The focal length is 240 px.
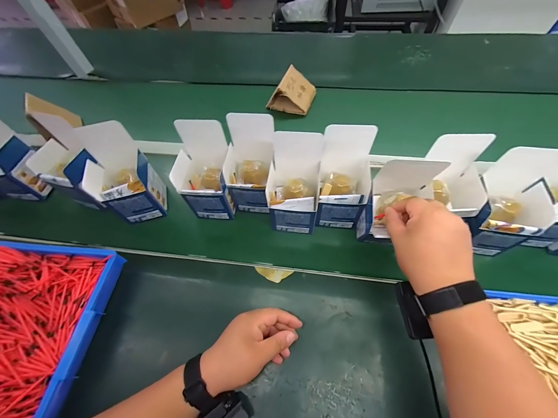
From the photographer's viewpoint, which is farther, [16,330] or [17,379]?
[16,330]

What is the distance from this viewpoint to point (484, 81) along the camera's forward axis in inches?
25.94

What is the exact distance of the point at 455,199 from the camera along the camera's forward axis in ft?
1.386

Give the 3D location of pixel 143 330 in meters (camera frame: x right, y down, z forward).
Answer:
(-0.228, 0.204, 0.404)

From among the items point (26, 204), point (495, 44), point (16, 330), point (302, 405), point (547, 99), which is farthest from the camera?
point (495, 44)

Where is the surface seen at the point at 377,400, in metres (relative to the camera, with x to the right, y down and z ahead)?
(0.140, 0.272, 0.342)

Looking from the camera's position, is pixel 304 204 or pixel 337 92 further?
pixel 337 92

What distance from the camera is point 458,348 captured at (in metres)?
0.251

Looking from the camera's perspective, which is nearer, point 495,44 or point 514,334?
point 514,334

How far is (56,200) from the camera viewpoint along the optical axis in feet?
1.834

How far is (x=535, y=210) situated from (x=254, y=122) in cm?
46.1

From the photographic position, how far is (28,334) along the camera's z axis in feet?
1.237

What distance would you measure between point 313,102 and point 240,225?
419 millimetres

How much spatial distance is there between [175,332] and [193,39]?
0.927m

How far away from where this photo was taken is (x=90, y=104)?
1.046 m

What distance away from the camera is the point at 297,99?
63.3 cm

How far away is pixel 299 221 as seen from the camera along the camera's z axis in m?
0.434

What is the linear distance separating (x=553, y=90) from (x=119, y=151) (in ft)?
3.441

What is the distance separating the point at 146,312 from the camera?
419 mm

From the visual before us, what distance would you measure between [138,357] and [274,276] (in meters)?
0.249

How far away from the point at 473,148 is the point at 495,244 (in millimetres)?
163

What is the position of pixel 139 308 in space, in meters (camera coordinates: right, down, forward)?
(-0.245, 0.176, 0.423)

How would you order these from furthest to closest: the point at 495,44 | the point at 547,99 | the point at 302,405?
the point at 495,44
the point at 547,99
the point at 302,405
